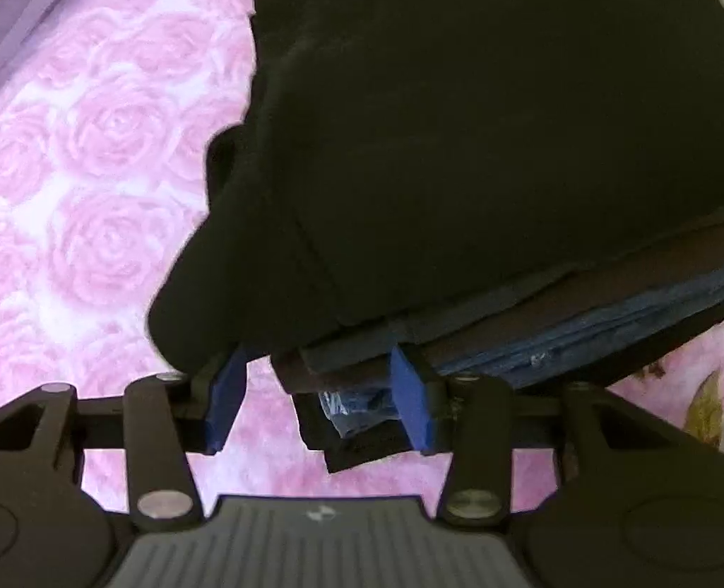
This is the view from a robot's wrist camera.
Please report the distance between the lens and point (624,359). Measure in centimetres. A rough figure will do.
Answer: Maybe 35 cm.
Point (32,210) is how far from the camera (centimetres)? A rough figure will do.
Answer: 47 cm or so.
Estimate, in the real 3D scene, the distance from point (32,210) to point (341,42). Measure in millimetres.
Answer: My estimate is 401 mm.
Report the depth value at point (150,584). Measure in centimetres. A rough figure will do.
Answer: Maybe 5 cm.
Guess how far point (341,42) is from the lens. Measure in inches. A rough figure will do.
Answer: It's roughly 10 in from the lens.
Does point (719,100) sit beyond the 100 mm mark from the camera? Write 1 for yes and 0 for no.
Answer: 1
